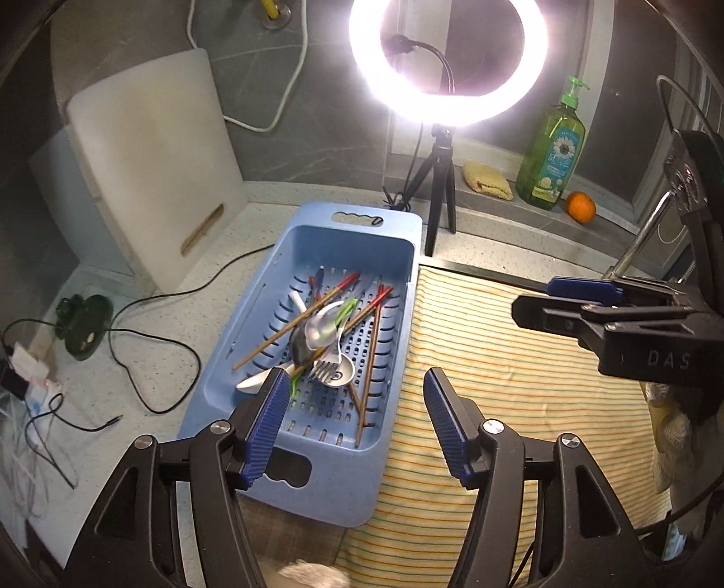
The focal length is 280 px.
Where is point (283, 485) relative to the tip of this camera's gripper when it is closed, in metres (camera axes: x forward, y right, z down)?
(0.046, -0.057, 0.108)

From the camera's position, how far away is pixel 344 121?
1.298ft

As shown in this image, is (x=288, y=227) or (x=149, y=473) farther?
(x=288, y=227)

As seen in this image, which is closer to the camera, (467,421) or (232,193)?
(467,421)

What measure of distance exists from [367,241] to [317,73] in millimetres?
290

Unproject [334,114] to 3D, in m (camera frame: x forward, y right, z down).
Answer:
(0.386, -0.038, -0.309)

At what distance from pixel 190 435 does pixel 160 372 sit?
161mm

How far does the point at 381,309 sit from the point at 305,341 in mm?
116

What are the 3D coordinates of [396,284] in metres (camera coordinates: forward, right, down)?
(0.390, 0.056, -0.024)

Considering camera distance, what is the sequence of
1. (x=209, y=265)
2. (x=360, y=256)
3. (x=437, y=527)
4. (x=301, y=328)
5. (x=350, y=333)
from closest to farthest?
(x=437, y=527), (x=301, y=328), (x=350, y=333), (x=360, y=256), (x=209, y=265)

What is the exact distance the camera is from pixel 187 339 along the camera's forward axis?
338 mm

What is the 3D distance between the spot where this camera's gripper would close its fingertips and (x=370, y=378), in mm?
179

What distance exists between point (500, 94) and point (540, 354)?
357mm

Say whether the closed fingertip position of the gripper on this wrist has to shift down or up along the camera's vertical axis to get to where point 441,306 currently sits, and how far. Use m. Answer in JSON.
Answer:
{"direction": "up", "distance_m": 0.028}

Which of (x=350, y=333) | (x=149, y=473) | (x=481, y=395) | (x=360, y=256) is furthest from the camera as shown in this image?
(x=360, y=256)

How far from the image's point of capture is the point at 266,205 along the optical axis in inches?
21.15

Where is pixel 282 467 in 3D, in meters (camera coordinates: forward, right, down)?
(0.240, -0.076, 0.169)

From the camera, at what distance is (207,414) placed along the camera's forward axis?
207 millimetres

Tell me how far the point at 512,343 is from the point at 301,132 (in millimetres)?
472

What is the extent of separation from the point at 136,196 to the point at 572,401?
63.9cm

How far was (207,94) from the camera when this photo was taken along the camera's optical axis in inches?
12.88

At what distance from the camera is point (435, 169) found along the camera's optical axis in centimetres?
37.6

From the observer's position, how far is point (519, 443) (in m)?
0.062

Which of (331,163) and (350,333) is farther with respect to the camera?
(331,163)

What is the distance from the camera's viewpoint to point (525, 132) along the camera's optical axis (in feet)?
1.408

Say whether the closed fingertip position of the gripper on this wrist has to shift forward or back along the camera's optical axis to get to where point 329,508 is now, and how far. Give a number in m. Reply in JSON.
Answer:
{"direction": "forward", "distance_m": 0.034}

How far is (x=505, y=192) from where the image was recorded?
1.428 ft
